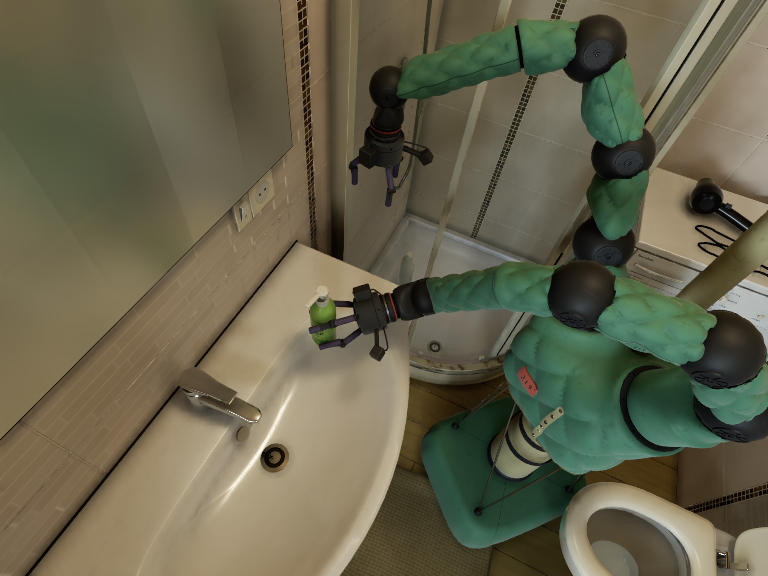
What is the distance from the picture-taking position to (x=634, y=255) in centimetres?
143.8

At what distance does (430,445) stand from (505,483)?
0.940 ft

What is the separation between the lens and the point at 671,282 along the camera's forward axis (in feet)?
4.767

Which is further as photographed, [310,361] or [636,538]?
[636,538]

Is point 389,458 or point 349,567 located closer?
point 389,458

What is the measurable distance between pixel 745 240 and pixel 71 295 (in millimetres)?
977

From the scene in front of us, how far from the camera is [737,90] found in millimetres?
1421

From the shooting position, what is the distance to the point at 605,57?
0.698 m

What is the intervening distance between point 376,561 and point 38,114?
1.605 metres

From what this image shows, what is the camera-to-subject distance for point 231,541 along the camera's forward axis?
0.874 m

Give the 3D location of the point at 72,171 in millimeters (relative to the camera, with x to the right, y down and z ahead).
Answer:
(-357, -134, 513)

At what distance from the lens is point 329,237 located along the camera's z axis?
1.467 meters

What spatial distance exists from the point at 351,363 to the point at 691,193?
1281 millimetres

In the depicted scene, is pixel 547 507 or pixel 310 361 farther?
pixel 547 507

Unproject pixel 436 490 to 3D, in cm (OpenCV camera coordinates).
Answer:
(19.5, 75.1, 165.7)

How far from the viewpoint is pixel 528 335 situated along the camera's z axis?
102.7 cm

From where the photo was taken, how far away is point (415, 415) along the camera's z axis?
6.163ft

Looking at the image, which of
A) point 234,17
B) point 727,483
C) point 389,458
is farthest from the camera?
point 727,483

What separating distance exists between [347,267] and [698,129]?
1334mm

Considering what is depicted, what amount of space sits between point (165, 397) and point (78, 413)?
223 mm

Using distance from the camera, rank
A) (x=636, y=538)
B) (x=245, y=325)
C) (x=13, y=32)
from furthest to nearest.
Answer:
(x=636, y=538), (x=245, y=325), (x=13, y=32)

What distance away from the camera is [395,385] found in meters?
1.006

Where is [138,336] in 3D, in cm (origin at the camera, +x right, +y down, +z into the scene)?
(-42.3, 8.3, 76.9)
